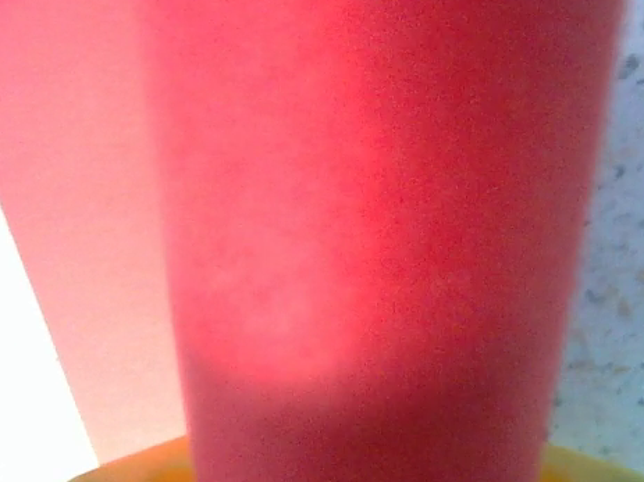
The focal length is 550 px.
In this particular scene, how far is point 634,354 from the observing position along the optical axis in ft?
0.26

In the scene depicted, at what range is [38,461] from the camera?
0.481 feet

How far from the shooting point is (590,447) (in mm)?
86

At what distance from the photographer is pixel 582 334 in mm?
83

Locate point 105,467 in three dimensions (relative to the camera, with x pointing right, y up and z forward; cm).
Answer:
(-2.8, -2.9, 7.0)

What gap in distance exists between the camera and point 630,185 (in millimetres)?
76

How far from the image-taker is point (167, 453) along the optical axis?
74mm

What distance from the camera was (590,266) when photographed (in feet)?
0.26

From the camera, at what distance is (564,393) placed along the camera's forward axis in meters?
0.09

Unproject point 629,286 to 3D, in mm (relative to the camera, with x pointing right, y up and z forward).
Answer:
(46, -7, 79)

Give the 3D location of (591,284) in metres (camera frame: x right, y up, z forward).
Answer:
(0.041, -0.007, 0.081)

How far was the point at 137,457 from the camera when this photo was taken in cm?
7.3

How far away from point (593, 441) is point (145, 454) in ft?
0.22
